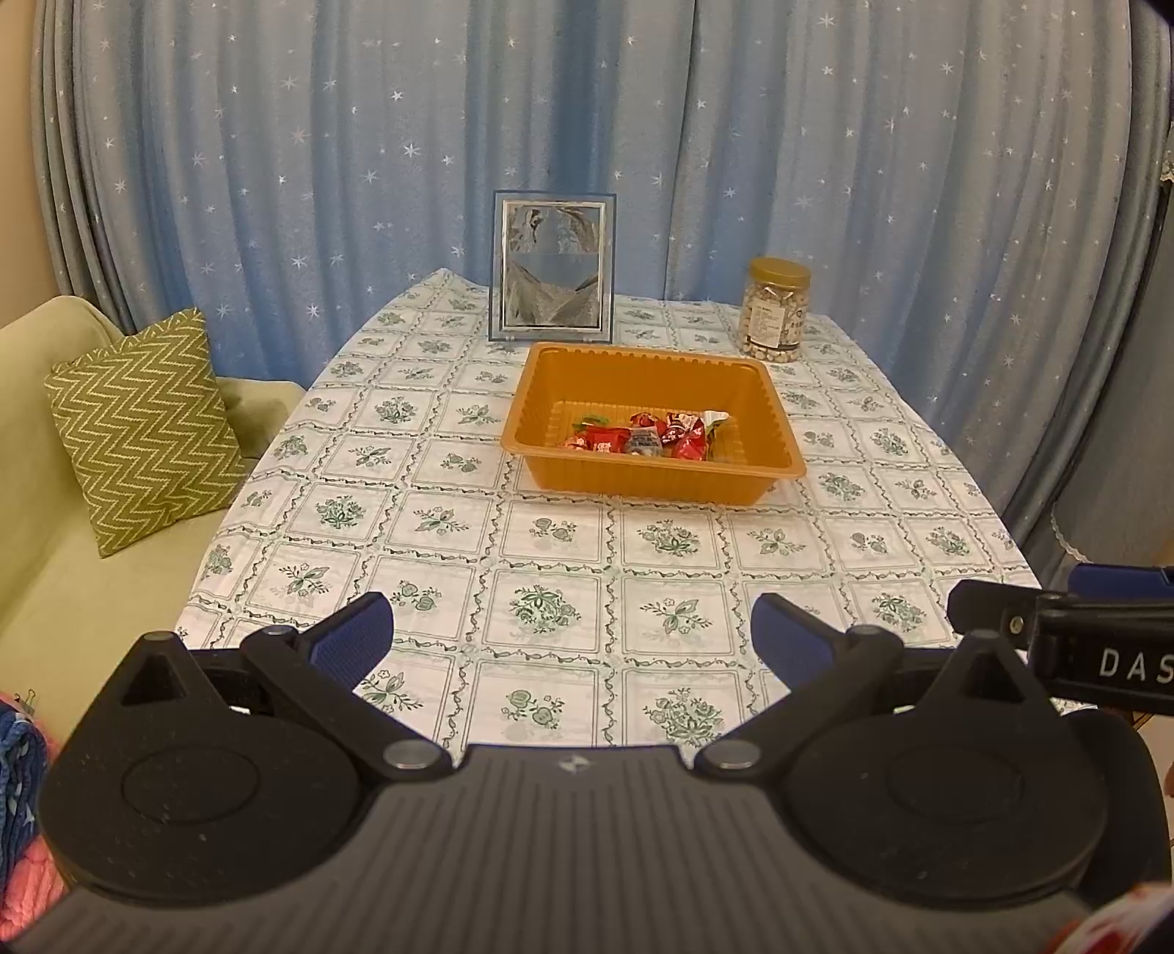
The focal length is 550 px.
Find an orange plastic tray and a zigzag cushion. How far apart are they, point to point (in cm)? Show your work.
Orange plastic tray: at (569, 382), depth ≈ 64.0 cm
Zigzag cushion: at (148, 439), depth ≈ 81.0 cm
Offset across the image ≈ 80.0 cm
Depth offset = 81.0 - 64.0 = 17.0 cm
Straight-line distance = √(offset across the image² + depth offset²) = √(80.0² + 17.0²) = 81.8 cm
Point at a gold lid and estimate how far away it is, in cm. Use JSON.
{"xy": [780, 273], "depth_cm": 71.7}
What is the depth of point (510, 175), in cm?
89.3
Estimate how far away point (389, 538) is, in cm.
46.2
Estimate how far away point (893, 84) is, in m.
0.740
